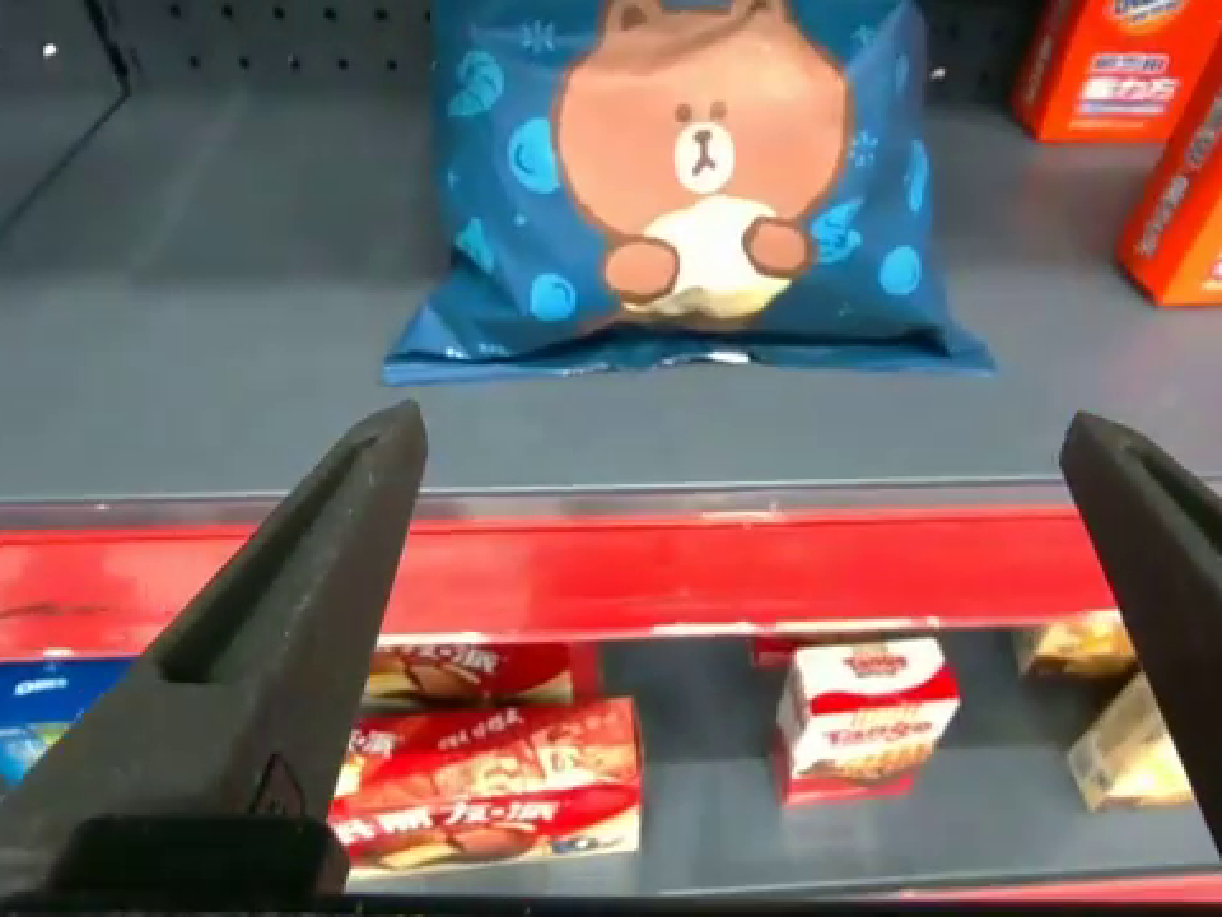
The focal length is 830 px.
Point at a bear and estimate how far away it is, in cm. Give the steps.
Location: (703, 105)
Edges: (558, 160), (843, 160)
Size in the image = 843 − 558 = 285 px
Actual size ≈ 8.5 cm
Distance = focal length × actual size / size in the image = 830 × 8.5 / 285 = 24.8 cm
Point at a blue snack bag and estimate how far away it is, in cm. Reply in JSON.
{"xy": [686, 174], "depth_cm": 24.3}
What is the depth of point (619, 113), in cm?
23.7
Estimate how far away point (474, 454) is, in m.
0.26
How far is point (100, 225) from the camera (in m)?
0.34
